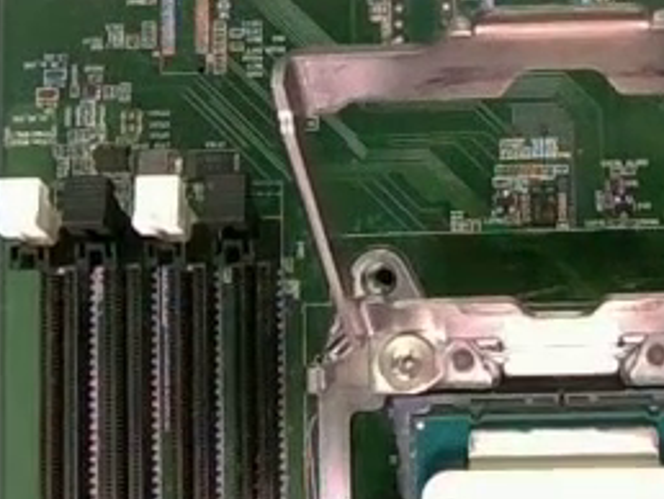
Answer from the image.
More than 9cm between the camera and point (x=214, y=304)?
yes
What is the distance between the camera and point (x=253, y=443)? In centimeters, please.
It's 16.7cm away.
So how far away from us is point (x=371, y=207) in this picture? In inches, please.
It's 6.4in away.
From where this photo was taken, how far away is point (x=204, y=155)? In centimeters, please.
Roughly 16.8cm from the viewpoint.
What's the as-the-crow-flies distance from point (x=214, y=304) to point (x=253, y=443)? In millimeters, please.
Around 22mm.
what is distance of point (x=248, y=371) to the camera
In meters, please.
I'd say 0.166m.
